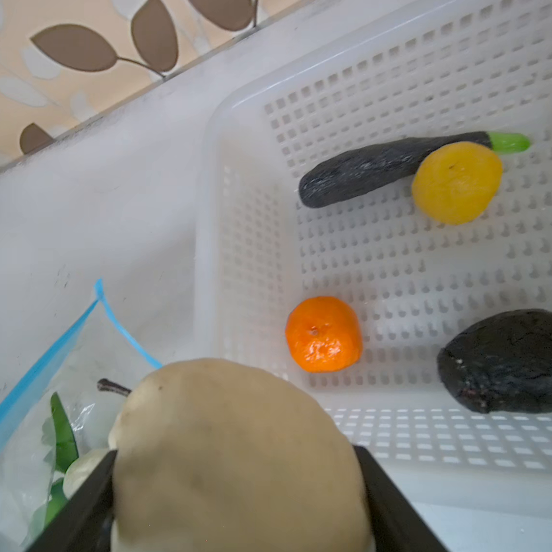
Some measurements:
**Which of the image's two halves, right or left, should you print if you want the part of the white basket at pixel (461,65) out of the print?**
left

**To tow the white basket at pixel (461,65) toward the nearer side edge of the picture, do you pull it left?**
no

